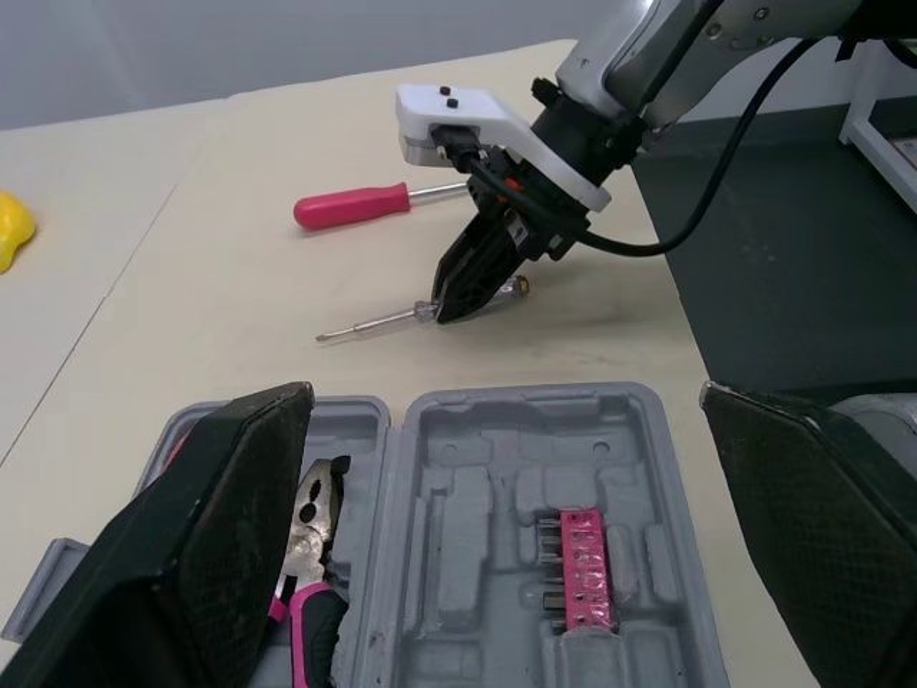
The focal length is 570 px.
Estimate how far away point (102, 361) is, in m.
0.351
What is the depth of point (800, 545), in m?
0.073
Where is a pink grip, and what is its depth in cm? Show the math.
Location: (338, 208)
Opposite edges: (294, 216), (407, 198)
Size in the image = √((407 − 294)² + (216 − 198)²) = 114 px
True size ≈ 8.2 cm
Depth = focal length × true size / size in the image = 570 × 8.2 / 114 = 41.0 cm
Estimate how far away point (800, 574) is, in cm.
7.4
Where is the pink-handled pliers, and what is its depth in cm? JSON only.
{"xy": [304, 594], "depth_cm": 21.8}
